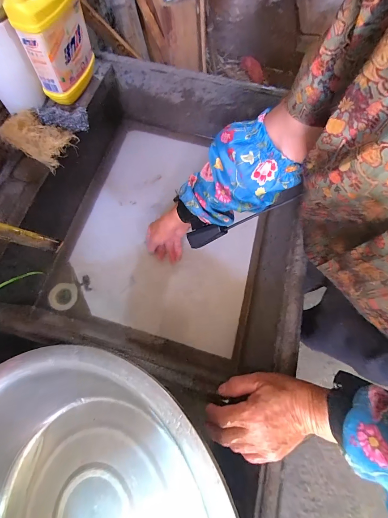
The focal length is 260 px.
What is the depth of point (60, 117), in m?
0.47
